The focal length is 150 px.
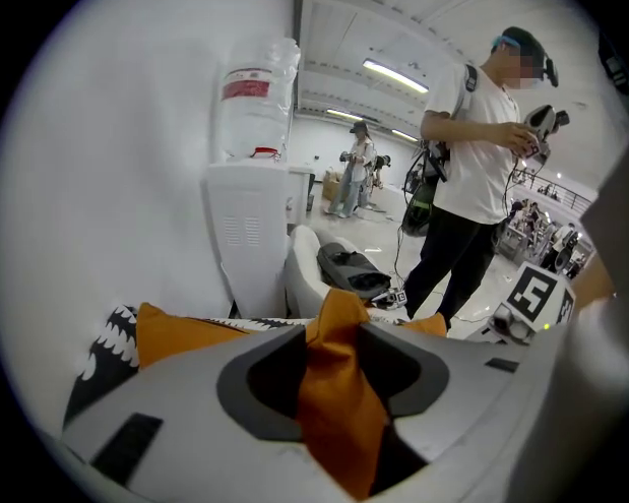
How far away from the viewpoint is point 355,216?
261.7 cm

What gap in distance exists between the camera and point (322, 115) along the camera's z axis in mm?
3225

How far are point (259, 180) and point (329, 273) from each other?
0.435 metres

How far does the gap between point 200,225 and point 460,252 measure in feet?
3.671

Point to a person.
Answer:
(467, 165)

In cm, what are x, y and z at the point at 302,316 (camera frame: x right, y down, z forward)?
(-4.8, 25.0, 56.3)

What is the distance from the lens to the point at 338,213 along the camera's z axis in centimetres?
264.8

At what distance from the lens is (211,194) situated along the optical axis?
45.2 cm

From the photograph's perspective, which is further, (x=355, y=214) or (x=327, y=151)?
(x=327, y=151)

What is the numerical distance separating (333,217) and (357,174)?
893mm

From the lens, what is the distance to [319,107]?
3.012m

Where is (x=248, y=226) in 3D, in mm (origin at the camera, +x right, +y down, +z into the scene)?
(-242, -92, 533)

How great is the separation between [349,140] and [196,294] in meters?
4.687

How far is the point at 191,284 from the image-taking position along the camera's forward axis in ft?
1.454

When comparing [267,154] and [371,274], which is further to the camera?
[371,274]

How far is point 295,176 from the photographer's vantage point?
1.341 m

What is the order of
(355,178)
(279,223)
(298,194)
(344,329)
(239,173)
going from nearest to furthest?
1. (344,329)
2. (239,173)
3. (279,223)
4. (298,194)
5. (355,178)

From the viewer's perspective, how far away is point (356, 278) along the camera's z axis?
68.5cm
